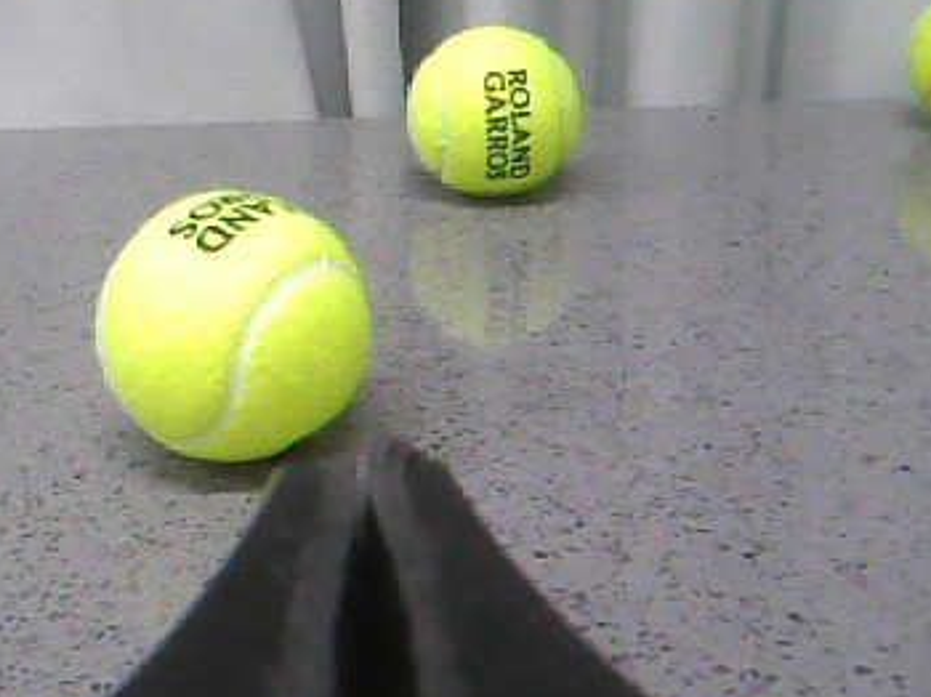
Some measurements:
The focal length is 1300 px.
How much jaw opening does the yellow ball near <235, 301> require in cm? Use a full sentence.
A grasp on the yellow ball near <235, 301> requires a jaw opening of about 6.6 centimetres.
